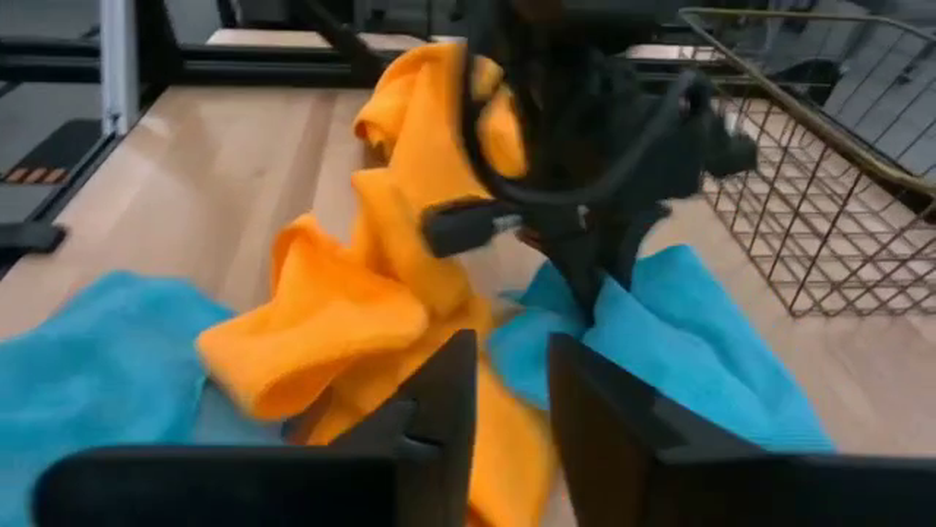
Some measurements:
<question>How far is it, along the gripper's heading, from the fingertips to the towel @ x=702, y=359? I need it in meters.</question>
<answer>Something like 0.117 m.</answer>
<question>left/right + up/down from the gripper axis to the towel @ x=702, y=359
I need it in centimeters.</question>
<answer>Shift 10.8 cm right and 7.5 cm down.</answer>
